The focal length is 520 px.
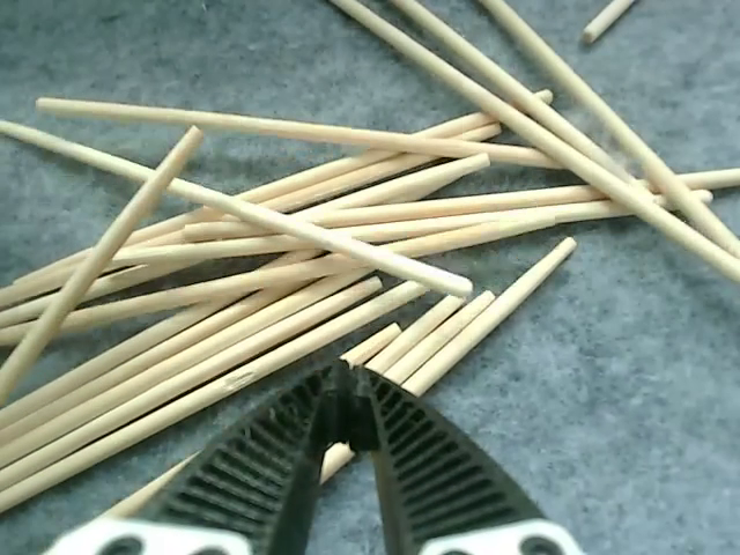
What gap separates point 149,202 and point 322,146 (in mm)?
58

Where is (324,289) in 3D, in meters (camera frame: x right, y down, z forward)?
(-0.018, 0.003, 0.158)

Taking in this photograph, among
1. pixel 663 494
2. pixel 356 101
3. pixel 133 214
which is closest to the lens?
pixel 663 494

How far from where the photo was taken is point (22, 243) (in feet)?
0.582

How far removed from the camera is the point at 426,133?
17.0cm

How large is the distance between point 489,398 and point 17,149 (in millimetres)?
189

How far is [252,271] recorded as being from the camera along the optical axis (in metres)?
0.166

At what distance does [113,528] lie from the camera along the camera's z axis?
0.073m

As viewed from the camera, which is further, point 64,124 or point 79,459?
point 64,124

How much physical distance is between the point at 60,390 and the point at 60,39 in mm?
145

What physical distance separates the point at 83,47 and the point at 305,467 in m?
0.197

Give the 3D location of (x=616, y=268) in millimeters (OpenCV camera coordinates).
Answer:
(69, -3, 155)

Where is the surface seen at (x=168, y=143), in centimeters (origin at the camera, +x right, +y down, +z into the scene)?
(-7.6, -4.8, 18.6)

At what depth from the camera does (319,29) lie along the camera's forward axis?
7.75 inches

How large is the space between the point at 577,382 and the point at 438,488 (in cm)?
7.4

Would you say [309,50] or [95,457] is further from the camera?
[309,50]

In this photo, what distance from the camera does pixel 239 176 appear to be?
0.178m

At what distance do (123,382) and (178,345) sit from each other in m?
0.019

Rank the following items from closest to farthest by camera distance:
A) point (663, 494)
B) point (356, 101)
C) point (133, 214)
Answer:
point (663, 494)
point (133, 214)
point (356, 101)

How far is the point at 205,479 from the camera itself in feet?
0.282

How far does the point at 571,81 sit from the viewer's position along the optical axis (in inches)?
6.80

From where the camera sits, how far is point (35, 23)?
21.4cm

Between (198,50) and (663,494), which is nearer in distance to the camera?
(663,494)
